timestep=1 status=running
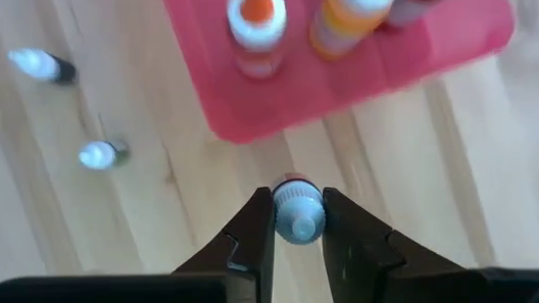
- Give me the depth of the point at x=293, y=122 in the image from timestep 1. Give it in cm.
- 25.2 centimetres
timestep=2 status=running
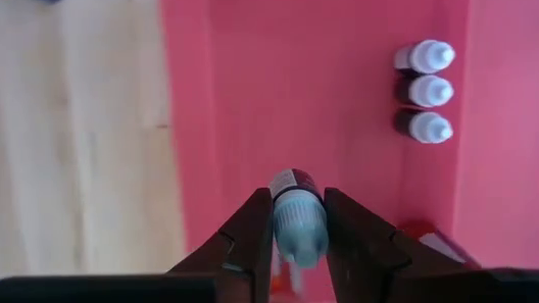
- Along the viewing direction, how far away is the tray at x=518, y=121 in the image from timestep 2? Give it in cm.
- 22.2 centimetres
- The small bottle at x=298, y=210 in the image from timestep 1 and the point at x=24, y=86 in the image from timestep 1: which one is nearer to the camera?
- the small bottle at x=298, y=210 in the image from timestep 1
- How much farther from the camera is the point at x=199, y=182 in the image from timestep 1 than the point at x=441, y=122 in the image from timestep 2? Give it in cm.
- 7.4 centimetres
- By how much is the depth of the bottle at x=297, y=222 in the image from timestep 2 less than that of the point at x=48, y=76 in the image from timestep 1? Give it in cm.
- 12.6 centimetres
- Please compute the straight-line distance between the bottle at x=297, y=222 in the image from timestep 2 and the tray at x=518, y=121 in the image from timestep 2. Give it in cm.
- 21.2 centimetres
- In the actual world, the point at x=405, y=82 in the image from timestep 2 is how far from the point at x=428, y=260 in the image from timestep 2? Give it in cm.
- 17.4 centimetres
